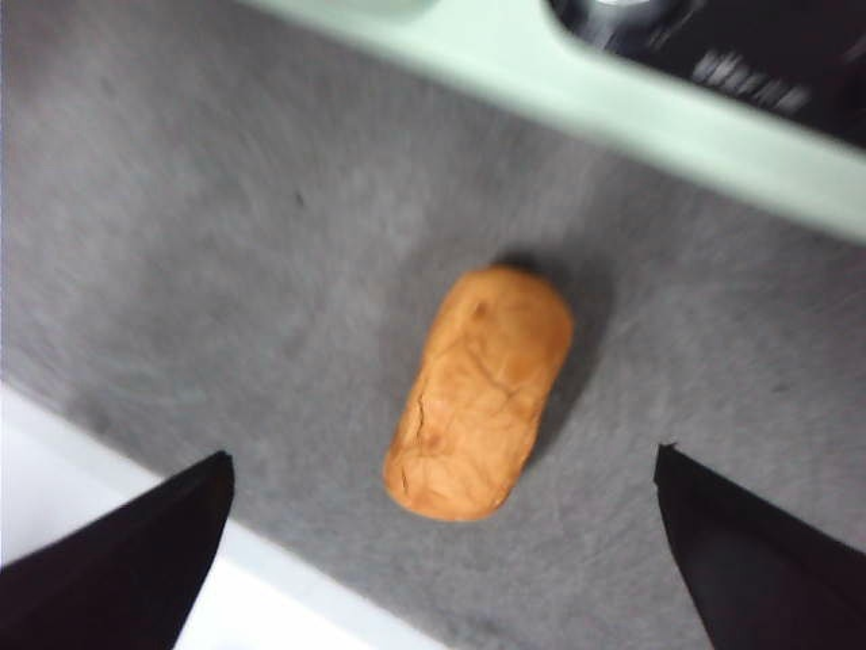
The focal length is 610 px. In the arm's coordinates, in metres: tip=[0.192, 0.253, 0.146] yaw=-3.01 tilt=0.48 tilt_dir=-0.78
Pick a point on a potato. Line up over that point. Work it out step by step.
Potato: at (481, 392)
Spot straight below the gripper: (516, 417)
Error right in the image ≈ -0.011 m
Error up in the image ≈ 0.008 m
Image right, in the arm's axes = (cos(yaw), sin(yaw)) = (cos(-3.01), sin(-3.01)) = (-0.991, -0.131)
Image up, in the arm's axes = (-sin(yaw), cos(yaw)) = (0.131, -0.991)
Move = error right × image right + error up × image up = -0.011 × (-0.991, -0.131) + 0.008 × (0.131, -0.991) = (0.012, -0.006) m
Goal = tip + move = (0.192, 0.253) + (0.012, -0.006) = (0.204, 0.247) m
Length of the move = √(0.012² + (-0.006)²) = 0.013 m
Lined up already (within 0.02 m)? 0.013 < 0.02, so yes
